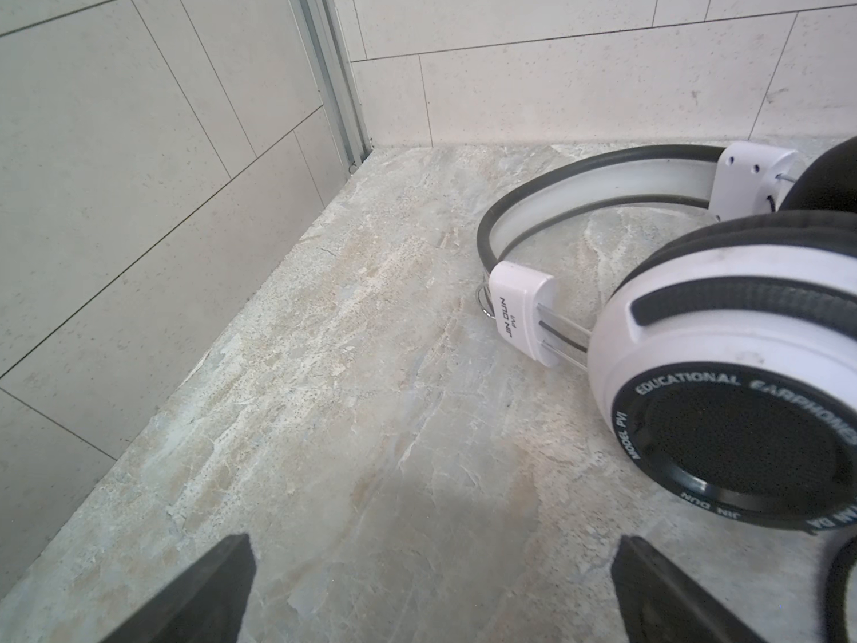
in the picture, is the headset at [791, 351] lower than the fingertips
No.
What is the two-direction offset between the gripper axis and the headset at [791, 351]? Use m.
To center the headset at [791, 351] on the tool axis, the gripper moves 0.089 m to the right and 0.042 m up.
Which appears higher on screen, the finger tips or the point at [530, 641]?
In the shot, the finger tips appear higher than the point at [530, 641].
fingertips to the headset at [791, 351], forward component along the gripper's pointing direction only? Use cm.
Approx. 2.0 cm.
